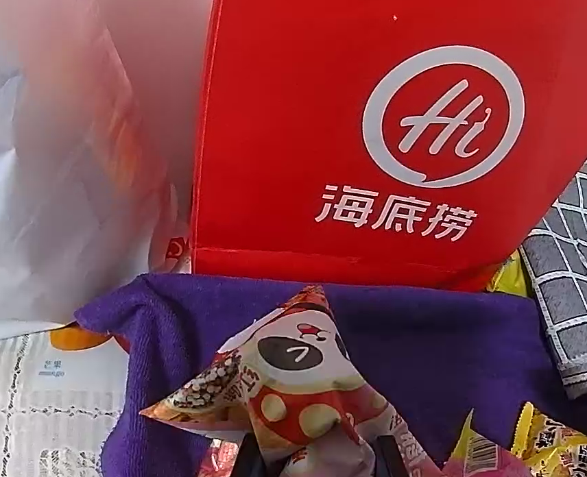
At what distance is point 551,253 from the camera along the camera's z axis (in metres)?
0.29

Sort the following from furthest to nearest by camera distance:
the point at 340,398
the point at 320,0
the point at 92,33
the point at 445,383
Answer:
the point at 445,383 > the point at 92,33 > the point at 320,0 > the point at 340,398

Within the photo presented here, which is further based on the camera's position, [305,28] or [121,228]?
[121,228]

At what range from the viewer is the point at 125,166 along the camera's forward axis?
0.682 ft

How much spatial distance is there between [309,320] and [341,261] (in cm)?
13.4

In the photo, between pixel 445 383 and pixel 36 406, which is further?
pixel 445 383

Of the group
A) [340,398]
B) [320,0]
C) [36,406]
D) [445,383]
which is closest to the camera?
[340,398]

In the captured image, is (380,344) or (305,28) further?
(380,344)

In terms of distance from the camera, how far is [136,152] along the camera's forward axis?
8.61 inches

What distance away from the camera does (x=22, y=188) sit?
14.8 centimetres

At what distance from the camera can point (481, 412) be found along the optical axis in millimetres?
246

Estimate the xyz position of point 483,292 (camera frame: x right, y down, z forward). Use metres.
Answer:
(0.149, 0.038, 0.308)

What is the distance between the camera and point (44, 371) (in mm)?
210

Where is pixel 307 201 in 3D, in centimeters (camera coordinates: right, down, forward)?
(0.7, -2.0, 22.4)

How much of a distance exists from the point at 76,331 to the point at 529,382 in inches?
12.63

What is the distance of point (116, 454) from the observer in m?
0.16

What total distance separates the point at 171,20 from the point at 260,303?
19.4cm

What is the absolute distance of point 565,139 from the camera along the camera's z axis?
20.3cm

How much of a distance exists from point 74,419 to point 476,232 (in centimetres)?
26.6

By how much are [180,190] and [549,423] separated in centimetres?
31.2

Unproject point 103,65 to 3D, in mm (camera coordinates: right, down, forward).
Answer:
(-94, -93, 186)

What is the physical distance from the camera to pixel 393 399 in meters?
0.24

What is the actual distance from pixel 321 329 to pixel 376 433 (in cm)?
3.6
